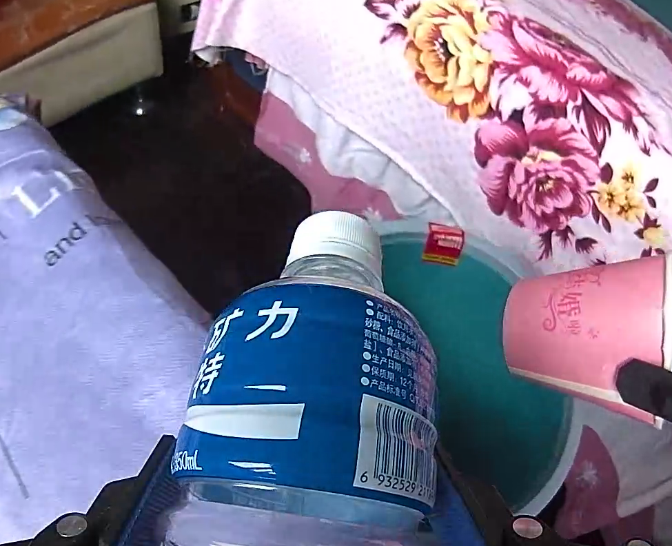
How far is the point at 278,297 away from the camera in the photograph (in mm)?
92

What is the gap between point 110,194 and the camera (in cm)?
88.7

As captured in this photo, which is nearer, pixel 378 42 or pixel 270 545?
pixel 270 545

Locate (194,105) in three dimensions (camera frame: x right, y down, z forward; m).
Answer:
(-0.390, -0.496, 1.107)

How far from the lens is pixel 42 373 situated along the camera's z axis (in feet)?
0.541

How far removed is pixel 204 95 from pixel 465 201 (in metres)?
0.982

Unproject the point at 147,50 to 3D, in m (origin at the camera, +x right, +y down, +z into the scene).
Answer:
(-0.426, -0.551, 0.843)

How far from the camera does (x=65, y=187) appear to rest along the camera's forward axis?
0.745ft

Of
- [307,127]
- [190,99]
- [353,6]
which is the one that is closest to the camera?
[353,6]

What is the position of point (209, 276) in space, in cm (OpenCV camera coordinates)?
(-24.8, 0.4, 81.3)

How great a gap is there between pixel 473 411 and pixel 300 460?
14.88 inches

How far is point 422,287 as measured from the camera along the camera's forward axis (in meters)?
0.370

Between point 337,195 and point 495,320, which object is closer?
point 495,320

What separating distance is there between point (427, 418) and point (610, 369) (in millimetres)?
111

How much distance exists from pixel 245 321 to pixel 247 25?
21.45 inches

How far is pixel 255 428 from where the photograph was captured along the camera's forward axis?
0.074 meters

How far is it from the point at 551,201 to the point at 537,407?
0.181m

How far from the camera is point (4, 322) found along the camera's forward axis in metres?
0.175

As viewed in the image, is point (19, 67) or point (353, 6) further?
point (19, 67)

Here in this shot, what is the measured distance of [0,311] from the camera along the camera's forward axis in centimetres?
17.8

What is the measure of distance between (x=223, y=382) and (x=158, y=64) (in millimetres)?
1068

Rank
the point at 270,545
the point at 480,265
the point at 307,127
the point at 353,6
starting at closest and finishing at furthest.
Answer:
the point at 270,545 < the point at 480,265 < the point at 353,6 < the point at 307,127

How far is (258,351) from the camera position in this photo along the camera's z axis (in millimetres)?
84
